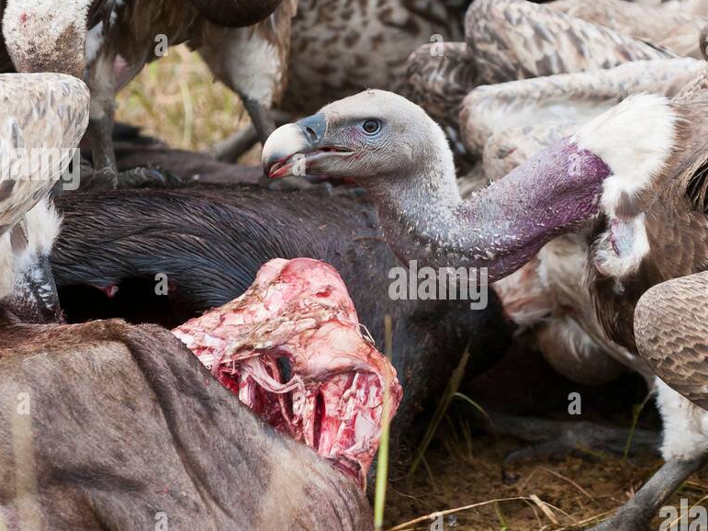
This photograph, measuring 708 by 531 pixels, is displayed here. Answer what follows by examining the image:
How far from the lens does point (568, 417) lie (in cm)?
517

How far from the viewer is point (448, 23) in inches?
239

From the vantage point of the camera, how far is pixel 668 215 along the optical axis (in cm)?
368

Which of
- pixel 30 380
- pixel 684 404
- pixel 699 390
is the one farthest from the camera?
pixel 684 404

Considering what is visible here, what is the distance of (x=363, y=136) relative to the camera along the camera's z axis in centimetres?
375

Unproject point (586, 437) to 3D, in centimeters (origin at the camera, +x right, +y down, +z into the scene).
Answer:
(82, 61, 486)

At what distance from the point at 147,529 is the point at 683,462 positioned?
207 centimetres

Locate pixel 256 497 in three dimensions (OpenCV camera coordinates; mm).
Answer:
(-197, 469, 2813)

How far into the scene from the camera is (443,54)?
5.37 m

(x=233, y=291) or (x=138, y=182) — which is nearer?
(x=233, y=291)

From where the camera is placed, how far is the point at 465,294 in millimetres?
4168

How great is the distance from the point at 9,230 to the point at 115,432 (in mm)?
731

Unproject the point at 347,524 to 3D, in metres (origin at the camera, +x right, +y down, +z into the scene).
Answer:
(-0.01, 0.54, 2.87)

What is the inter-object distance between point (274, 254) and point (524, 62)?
1.48 meters

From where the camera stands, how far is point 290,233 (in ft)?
13.7

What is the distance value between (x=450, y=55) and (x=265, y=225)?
1.53 m

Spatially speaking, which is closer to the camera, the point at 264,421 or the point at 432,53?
the point at 264,421

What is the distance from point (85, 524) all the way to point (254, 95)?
2619mm

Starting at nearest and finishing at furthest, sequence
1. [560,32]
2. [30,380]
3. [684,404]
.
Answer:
[30,380] → [684,404] → [560,32]

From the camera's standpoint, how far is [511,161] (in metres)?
4.62

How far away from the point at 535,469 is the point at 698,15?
210 cm

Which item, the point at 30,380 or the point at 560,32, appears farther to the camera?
the point at 560,32

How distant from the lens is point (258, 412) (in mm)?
3271
